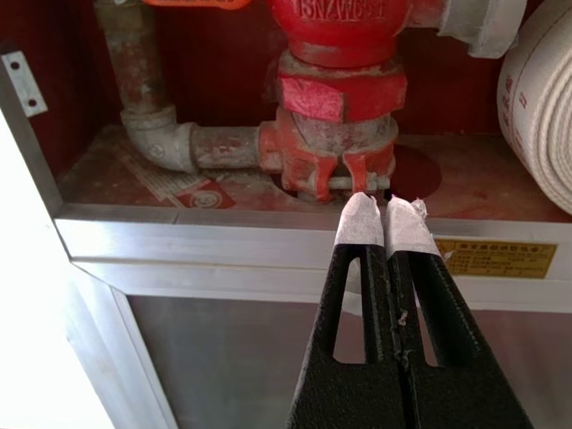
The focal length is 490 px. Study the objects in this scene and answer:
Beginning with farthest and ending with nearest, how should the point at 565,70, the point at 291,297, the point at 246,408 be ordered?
the point at 246,408 → the point at 291,297 → the point at 565,70

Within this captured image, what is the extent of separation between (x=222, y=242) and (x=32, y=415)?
0.904 metres

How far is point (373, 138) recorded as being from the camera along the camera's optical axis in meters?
0.362

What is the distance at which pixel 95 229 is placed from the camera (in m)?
0.374

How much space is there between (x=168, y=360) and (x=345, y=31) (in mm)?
330

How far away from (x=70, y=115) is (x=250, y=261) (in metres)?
0.201

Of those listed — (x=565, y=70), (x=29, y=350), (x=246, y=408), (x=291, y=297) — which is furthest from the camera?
(x=29, y=350)

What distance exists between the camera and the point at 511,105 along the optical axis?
1.160 feet

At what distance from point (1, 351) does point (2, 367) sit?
0.172 feet

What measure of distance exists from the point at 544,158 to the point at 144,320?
341mm

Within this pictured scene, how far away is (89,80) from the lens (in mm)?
463

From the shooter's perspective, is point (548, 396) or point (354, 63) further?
point (548, 396)

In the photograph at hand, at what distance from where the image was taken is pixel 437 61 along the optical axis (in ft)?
1.382

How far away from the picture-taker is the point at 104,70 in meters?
0.466

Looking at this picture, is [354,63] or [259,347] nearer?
[354,63]

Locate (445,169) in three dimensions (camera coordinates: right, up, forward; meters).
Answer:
(0.137, 0.039, 0.416)

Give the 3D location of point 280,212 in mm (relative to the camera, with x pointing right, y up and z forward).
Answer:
(-3, 1, 362)

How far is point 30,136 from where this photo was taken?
0.347 m

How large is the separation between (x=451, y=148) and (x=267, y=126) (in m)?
0.173

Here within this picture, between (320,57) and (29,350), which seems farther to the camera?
(29,350)

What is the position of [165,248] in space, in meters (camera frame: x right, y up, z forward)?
(-0.087, -0.026, 0.376)

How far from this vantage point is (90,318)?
439mm

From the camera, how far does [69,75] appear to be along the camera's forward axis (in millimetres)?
423
